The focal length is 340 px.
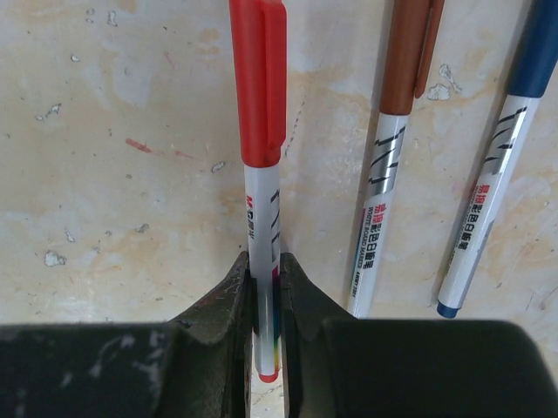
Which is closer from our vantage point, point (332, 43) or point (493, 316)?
point (332, 43)

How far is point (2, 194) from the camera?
0.133 metres

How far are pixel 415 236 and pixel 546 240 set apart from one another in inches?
2.42

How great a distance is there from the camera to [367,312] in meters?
0.157

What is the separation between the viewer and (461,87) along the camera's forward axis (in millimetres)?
122

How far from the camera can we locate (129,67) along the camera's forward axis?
115mm

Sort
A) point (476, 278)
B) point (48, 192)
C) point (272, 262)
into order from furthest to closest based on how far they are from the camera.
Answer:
1. point (476, 278)
2. point (48, 192)
3. point (272, 262)

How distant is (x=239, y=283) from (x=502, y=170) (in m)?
0.105

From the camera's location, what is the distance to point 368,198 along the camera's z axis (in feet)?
0.438

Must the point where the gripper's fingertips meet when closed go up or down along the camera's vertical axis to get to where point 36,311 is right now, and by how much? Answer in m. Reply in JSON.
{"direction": "down", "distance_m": 0.027}

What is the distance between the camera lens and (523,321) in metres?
0.174

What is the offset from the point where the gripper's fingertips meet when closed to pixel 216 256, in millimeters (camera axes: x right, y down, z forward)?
(-23, -1, 1)

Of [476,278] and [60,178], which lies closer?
[60,178]

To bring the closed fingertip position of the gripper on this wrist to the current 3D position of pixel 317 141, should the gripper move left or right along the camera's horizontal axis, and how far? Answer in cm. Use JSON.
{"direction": "right", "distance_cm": 1.8}

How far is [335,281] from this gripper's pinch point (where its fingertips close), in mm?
33

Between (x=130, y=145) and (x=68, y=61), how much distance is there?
0.108ft

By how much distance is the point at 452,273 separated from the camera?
5.89 inches

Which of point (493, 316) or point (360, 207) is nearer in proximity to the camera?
point (360, 207)

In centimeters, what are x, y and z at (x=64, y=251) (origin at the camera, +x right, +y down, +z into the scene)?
(-9.2, 1.7, 14.5)

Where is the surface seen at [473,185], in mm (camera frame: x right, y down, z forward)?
(80, -11, 139)

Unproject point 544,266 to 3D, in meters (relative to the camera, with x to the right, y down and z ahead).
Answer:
(0.125, 0.026, 0.159)

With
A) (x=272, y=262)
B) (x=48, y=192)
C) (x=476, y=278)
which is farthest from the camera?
(x=476, y=278)

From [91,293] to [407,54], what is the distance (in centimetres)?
16.2

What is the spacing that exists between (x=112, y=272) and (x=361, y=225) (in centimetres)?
11.0

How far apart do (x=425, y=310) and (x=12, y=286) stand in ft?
0.636

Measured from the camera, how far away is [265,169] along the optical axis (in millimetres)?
92

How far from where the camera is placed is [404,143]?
0.131m
